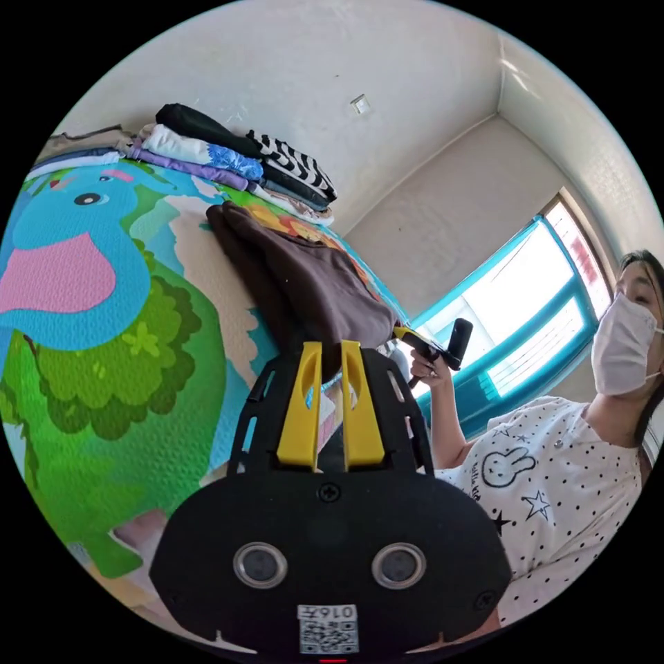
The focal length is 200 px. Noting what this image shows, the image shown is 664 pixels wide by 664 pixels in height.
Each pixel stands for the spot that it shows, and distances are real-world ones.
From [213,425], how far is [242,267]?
0.690ft

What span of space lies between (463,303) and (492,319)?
40.7 centimetres

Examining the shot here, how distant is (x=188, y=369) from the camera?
0.131 meters

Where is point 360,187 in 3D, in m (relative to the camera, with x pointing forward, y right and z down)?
(1.361, 0.230, -1.282)

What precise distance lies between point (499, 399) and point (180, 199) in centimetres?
280.3

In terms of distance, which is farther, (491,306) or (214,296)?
(491,306)

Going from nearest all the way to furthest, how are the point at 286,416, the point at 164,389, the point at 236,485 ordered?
the point at 236,485 → the point at 286,416 → the point at 164,389

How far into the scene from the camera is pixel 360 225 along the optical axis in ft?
6.087

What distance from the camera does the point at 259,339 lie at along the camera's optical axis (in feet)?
0.671

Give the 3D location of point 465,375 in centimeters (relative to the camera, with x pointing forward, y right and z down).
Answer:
(187.0, 147.6, 41.6)

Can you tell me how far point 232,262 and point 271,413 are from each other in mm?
253

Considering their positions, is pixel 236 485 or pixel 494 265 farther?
pixel 494 265

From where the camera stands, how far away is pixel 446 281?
1.644 metres

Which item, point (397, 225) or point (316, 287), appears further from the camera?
point (397, 225)

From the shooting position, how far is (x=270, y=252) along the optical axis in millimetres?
236

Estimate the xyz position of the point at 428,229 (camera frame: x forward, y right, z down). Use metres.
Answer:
(1.591, 0.923, -1.046)

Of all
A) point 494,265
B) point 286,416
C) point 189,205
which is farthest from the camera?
point 494,265

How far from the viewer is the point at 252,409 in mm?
76

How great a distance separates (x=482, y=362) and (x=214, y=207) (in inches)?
97.10

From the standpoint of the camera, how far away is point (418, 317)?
184.1 cm

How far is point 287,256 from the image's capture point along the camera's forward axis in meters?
0.231

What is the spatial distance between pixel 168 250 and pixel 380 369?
0.268 m

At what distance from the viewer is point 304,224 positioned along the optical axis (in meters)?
0.726
